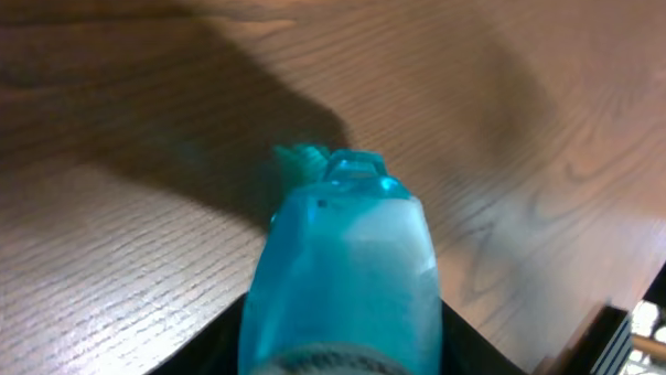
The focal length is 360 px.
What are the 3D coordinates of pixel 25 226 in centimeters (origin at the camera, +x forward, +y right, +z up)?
(12.5, -10.8, -1.4)

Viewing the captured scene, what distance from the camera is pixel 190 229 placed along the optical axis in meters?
0.155

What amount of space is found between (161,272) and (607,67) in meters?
0.452

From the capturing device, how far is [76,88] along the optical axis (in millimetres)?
129

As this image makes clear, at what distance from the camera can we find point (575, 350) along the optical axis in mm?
386

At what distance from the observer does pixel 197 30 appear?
0.492 feet

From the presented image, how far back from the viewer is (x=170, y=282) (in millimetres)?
152

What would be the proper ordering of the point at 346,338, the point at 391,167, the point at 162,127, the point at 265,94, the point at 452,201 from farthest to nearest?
1. the point at 452,201
2. the point at 391,167
3. the point at 265,94
4. the point at 162,127
5. the point at 346,338

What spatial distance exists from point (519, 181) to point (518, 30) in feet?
0.393

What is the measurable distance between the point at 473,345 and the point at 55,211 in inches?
5.63

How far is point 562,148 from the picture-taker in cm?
33.1

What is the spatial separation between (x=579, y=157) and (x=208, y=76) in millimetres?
360

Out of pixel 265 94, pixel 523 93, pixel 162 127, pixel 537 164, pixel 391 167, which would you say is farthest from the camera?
pixel 537 164

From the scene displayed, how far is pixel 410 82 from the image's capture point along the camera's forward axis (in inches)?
8.58

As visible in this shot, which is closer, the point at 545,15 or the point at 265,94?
the point at 265,94

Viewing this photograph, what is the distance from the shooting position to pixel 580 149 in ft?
1.158

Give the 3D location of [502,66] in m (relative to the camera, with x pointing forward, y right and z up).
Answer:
(0.268, 0.128, 0.091)

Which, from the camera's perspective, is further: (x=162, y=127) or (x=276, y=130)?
(x=276, y=130)

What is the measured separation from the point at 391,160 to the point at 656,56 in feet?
1.524

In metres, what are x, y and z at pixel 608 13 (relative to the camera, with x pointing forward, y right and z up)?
(0.361, 0.282, 0.178)

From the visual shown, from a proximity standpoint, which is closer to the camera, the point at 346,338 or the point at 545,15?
the point at 346,338

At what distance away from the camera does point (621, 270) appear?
1.451 ft

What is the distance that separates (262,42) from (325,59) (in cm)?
3.4
